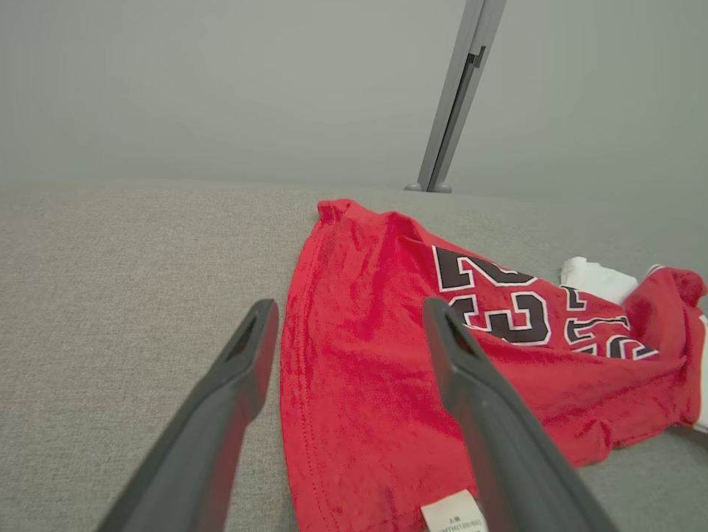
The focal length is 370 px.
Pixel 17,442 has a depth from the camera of 7.7 inches.
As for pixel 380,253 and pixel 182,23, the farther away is pixel 182,23.
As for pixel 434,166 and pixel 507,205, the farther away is pixel 434,166.
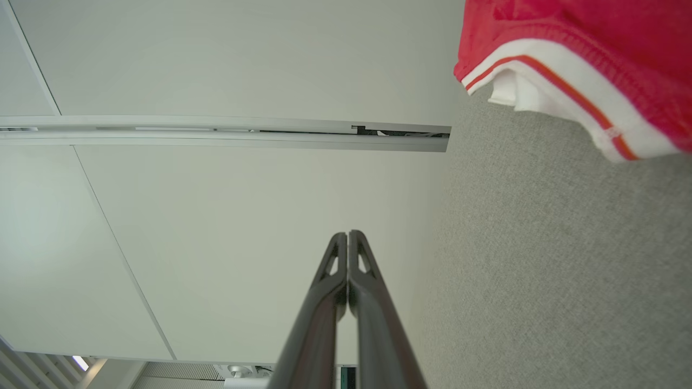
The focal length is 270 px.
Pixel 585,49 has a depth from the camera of 3.8 inches.
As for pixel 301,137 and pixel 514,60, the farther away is pixel 301,137.
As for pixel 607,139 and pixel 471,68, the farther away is pixel 471,68.
